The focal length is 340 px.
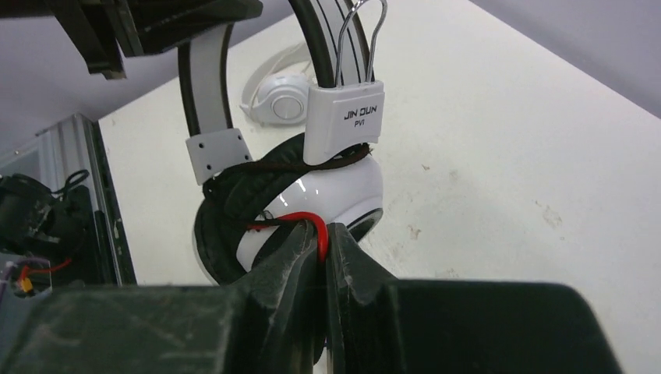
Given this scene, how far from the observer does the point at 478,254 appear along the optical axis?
1.294ft

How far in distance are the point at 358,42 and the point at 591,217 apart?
1.274 ft

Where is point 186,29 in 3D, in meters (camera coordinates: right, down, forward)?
(-0.082, -0.091, 0.195)

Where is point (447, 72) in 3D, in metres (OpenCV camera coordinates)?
(0.191, -0.182, 0.537)

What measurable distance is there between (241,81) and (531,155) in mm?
487

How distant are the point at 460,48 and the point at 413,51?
0.075 meters

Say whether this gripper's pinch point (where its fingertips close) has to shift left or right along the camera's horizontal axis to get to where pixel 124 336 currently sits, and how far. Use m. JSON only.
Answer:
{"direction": "left", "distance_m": 0.016}

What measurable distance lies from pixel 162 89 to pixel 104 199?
0.777 ft

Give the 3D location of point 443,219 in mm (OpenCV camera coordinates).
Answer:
(145, 41, 423)

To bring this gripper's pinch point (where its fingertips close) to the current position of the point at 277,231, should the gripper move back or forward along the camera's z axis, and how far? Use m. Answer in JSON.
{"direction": "forward", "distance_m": 0.026}

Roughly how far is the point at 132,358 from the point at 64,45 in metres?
0.735

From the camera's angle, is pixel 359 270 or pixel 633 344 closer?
pixel 359 270

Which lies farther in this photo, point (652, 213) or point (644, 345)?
point (652, 213)

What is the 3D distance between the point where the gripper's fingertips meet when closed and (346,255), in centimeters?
5.1

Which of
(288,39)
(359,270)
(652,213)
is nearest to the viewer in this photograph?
(359,270)

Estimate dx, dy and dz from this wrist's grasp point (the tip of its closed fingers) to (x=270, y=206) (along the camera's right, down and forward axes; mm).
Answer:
(-27, -8, 27)

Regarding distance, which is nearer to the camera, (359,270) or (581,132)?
(359,270)

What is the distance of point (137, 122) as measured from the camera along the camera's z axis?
622 mm

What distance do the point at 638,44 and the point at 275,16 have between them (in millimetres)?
599

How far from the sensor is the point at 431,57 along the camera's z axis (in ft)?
1.833

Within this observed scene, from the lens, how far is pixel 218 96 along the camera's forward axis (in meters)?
0.246

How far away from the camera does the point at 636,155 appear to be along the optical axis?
414mm

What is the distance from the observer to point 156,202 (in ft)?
1.716

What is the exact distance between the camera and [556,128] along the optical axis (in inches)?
17.81

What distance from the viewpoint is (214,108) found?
0.808 ft

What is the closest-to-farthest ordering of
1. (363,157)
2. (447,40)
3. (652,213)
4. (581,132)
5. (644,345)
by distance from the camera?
1. (363,157)
2. (644,345)
3. (652,213)
4. (581,132)
5. (447,40)

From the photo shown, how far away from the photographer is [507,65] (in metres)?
0.521
